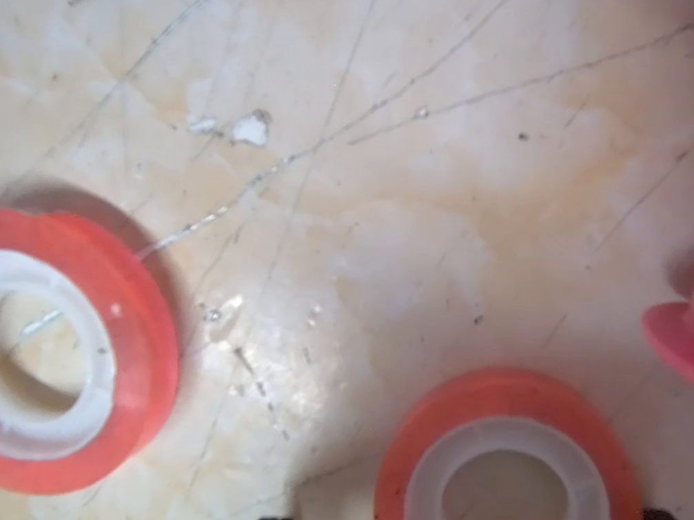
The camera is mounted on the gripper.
Question: The floor at x=435, y=96 is how far from the camera? Use a full sentence.
Answer: The distance between the lens and the floor at x=435, y=96 is 8.6 cm.

Question: How far from the camera would you say pixel x=294, y=394 is? Use a full sentence.
Answer: The camera's distance to pixel x=294, y=394 comes out to 10.1 cm.

Question: How far into the scene is pixel x=384, y=96, counting from the camera? Use a full sentence.
Answer: The distance from the camera to pixel x=384, y=96 is 8.9 cm.

Question: i need the depth for pixel x=486, y=381
Use a full sentence.
Answer: As far as I can tell, pixel x=486, y=381 is 8.6 cm from the camera.

